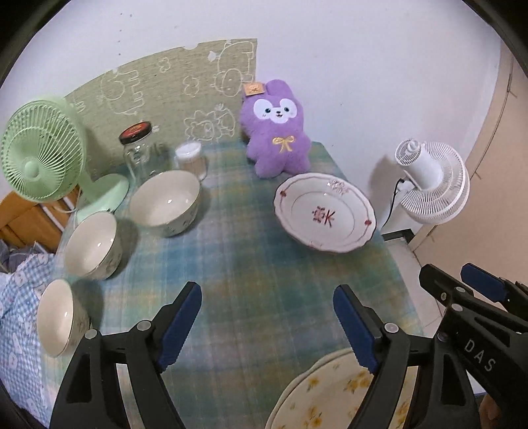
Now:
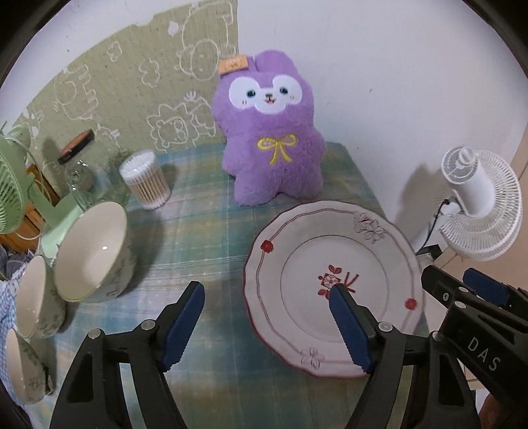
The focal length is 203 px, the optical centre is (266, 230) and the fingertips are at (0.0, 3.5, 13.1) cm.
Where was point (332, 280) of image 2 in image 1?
[319, 213]
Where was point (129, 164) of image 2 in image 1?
[182, 149]
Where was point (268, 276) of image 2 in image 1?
[285, 207]
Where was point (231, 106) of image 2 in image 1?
[256, 117]
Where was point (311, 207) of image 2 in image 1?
[304, 175]
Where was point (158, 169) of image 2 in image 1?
[202, 154]
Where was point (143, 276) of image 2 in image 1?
[199, 220]
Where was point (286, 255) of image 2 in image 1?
[293, 200]
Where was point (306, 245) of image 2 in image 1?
[304, 195]
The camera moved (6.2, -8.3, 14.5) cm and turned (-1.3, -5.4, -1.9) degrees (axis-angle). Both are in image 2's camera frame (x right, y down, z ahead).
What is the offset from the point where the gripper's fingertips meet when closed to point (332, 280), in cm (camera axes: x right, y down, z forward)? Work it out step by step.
In image 1: (319, 213)
Lens distortion: small
Without the rotation = (319, 213) rotated by (1.3, 5.4, 1.9) degrees = (341, 210)
Shift in y = 210 - 280 = -70 px
Pixels from centre = 210 - 230 = -20 px
Depth = (focal length * move down - pixels from centre * move ahead) / shift = (203 * (-8.3) - (-20) * 14.5) / (-70) = (-1684.9 - (-290)) / (-70) = -1394.9 / (-70) = 19.9 cm
Right of the camera ≈ 6.9 cm
Down from the camera ≈ 5.2 cm
Offset = (right, down, depth) - fingertips = (6.9, 5.2, 19.9) - (0.0, 3.5, 13.1) = (6.9, 1.7, 6.8) cm
Between the fingers? no
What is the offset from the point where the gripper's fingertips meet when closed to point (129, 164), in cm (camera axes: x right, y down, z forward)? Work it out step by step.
In image 1: (182, 149)
Lens distortion: too large to triangulate
Depth ≈ 22.3 cm
Right of the camera ≈ -18.8 cm
Down from the camera ≈ -9.1 cm
Offset = (right, down, depth) - fingertips = (-18.8, -9.1, 22.3) - (0.0, 3.5, 13.1) = (-18.8, -12.6, 9.2) cm
Between the fingers? no
